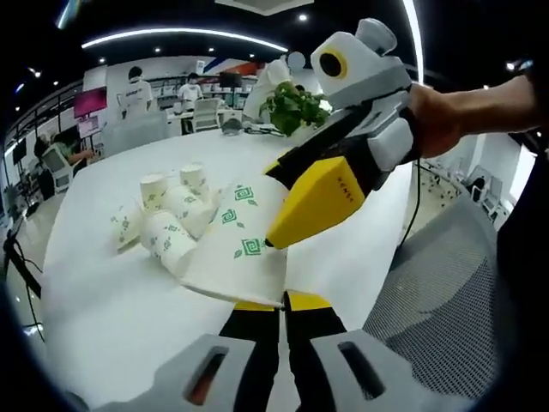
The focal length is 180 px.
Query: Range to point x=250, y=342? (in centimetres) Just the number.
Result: 5.5
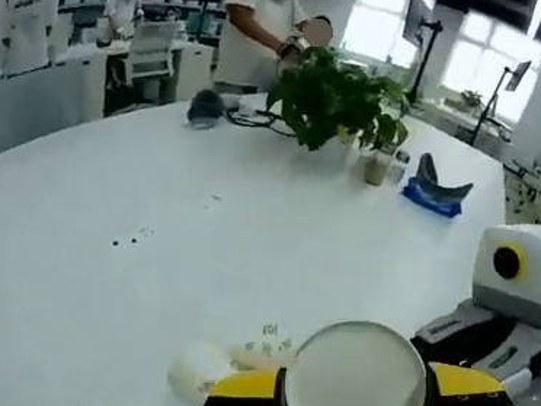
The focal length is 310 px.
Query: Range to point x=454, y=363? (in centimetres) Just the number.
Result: 16.3
